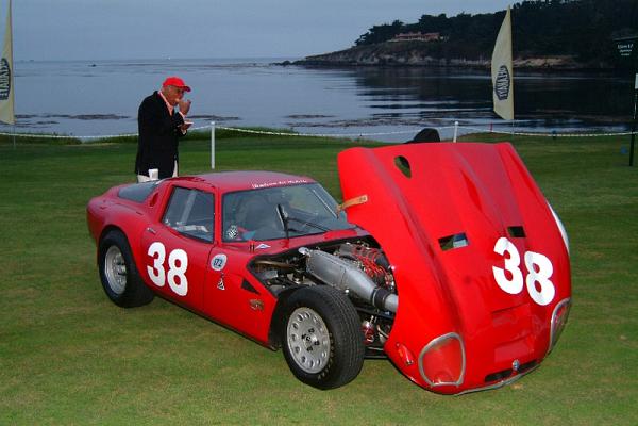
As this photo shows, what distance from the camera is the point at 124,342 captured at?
6.32 metres

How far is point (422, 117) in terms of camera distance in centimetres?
6119

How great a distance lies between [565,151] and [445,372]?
1959 centimetres

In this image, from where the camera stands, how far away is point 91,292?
7852 mm

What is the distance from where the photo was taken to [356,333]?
496 centimetres

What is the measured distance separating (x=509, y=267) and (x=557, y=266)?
1.86ft

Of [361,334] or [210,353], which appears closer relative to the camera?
[361,334]

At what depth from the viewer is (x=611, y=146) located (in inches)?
951

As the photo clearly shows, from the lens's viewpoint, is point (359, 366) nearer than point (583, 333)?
Yes

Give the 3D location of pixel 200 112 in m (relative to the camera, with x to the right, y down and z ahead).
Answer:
(-11.82, -10.02, 74.19)

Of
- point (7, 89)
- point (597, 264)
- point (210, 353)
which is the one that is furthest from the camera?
point (7, 89)

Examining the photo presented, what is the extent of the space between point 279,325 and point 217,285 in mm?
745

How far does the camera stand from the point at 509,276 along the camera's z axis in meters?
5.08

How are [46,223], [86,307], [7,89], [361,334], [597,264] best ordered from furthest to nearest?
[7,89], [46,223], [597,264], [86,307], [361,334]

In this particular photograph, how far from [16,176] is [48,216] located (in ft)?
18.9

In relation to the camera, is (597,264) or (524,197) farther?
(597,264)

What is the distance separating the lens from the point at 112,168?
62.4ft

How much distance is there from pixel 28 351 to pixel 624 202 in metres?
10.9

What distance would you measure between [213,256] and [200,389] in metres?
1.17

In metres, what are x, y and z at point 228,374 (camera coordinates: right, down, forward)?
(-0.68, 1.21, 5.59)

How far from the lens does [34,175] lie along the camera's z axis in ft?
57.6

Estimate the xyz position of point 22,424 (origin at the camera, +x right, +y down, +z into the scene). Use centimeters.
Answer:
(-187, 133, 470)

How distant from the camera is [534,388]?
5.30m
